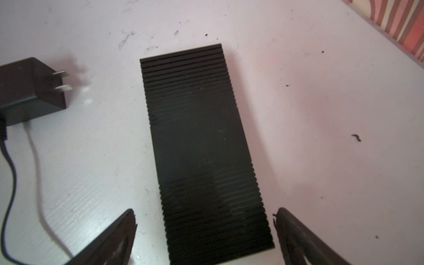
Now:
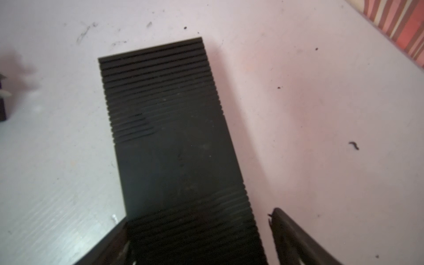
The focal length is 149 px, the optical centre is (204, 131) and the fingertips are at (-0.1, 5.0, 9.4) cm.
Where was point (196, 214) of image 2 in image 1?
[212, 183]
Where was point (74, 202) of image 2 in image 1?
[116, 174]
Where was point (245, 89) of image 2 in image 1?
[257, 86]
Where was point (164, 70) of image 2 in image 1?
[190, 70]
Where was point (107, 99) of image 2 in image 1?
[145, 91]
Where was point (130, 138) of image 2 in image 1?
[162, 121]
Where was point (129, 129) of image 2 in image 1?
[162, 115]
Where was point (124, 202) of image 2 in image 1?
[156, 171]
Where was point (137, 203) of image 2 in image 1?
[166, 172]
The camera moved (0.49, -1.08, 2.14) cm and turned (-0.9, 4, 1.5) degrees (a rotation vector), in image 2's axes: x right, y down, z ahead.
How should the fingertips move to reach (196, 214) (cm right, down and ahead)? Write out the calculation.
Same point in image 1: (212, 183)
Lens distortion: small
Without the rotation = (212, 183) rotated by (0.9, -4, -1.5) degrees = (203, 180)
Shift in y = 180 − 214 = -34 px
Pixels from centre = 180 − 131 = 49 px
Depth = (focal length × move down − pixels from centre × move ahead) ÷ shift = (149 × (-1.08) − 49 × 2.14) ÷ (-34) = (-160.92 − 104.86) ÷ (-34) = -265.78 ÷ (-34) = 7.8 cm
Right of the camera ≈ -0.4 cm
Down from the camera ≈ 4.1 cm
Offset = (right, down, depth) − fingertips = (-0.4, 4.1, 7.8) − (-0.1, 5.0, 9.4) = (-0.3, -0.9, -1.6) cm
Between the fingers? maybe
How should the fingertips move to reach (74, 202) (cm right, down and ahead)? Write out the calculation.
Same point in image 1: (116, 174)
Lens distortion: small
Without the rotation = (116, 174) rotated by (0.9, -4, -1.5) degrees = (103, 176)
Shift in x = 103 − 74 = 29 px
Pixels from centre = 103 − 204 = -101 px
Depth = (focal length × move right − pixels from centre × move ahead) ÷ shift = (149 × 0.49 − (-101) × 2.14) ÷ 29 = (73.01 − (-216.14)) ÷ 29 = 289.15 ÷ 29 = 10.0 cm
Right of the camera ≈ -8.7 cm
Down from the camera ≈ 4.5 cm
Offset = (right, down, depth) − fingertips = (-8.7, 4.5, 10.0) − (-0.1, 5.0, 9.4) = (-8.6, -0.5, 0.6) cm
Between the fingers? no
